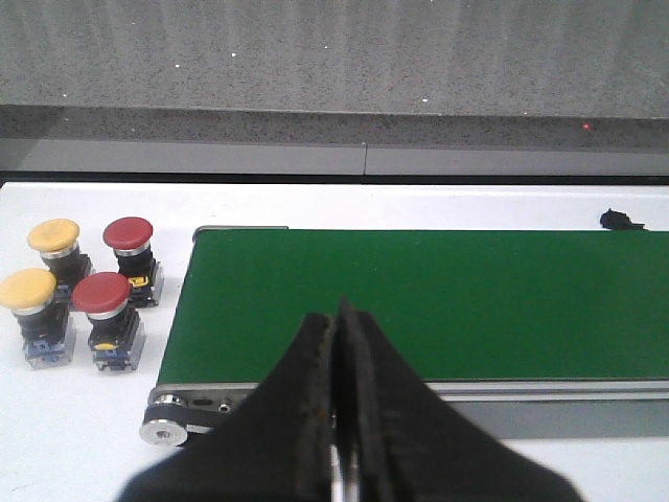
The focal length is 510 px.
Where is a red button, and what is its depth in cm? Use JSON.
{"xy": [129, 232], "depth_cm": 41.7}
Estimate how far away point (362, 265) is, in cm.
40.6
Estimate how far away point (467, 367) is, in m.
0.335
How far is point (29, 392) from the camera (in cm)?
38.5
